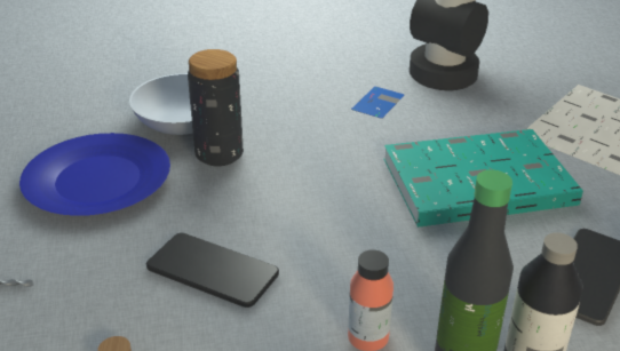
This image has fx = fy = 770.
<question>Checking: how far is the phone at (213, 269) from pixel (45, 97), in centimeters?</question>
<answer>49.3</answer>
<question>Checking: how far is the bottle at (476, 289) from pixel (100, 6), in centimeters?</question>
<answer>106.9</answer>
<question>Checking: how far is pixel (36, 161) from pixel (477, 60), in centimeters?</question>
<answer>68.8</answer>
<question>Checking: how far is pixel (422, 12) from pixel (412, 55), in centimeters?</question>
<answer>8.5</answer>
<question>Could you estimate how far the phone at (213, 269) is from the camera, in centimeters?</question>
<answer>87.5</answer>
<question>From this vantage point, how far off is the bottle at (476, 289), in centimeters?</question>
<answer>66.7</answer>
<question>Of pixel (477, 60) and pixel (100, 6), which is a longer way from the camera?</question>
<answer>pixel (100, 6)</answer>
